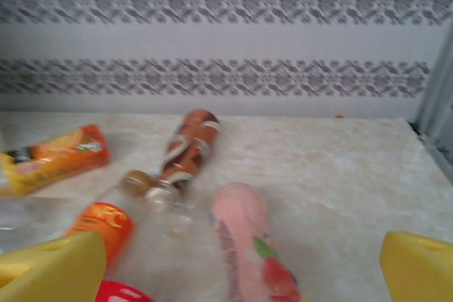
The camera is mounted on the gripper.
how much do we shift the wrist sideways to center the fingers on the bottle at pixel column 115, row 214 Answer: Left 5.2 inches
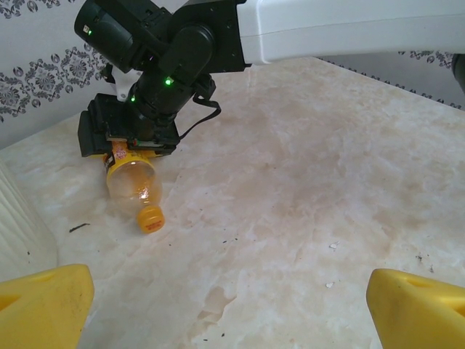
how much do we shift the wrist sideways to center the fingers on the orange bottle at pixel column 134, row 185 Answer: Left 4.6 inches
